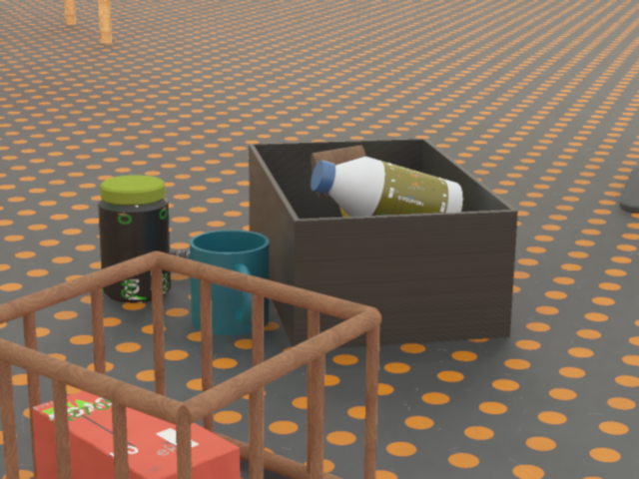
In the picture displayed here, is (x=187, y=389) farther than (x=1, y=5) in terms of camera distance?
No

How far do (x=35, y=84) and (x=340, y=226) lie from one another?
4.733ft

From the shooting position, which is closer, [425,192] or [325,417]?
[325,417]

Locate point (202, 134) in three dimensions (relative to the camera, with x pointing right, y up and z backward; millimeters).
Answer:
(-188, 168, -1890)

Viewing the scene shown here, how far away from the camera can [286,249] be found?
1061 millimetres

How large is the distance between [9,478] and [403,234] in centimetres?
43.7

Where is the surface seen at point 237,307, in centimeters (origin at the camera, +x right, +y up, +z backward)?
(-7.5, -6.2, -107.0)

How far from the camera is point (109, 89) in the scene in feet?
7.43

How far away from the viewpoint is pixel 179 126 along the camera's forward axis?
194.6 centimetres

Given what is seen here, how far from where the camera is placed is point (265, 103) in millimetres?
2145

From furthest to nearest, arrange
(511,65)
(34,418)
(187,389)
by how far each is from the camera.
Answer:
(511,65) → (187,389) → (34,418)

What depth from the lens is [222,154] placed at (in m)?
1.76

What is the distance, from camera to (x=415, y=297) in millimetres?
1049

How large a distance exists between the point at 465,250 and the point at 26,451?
41.6cm

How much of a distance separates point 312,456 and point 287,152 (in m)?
0.62

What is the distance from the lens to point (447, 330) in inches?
41.93

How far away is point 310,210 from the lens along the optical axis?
1319 mm
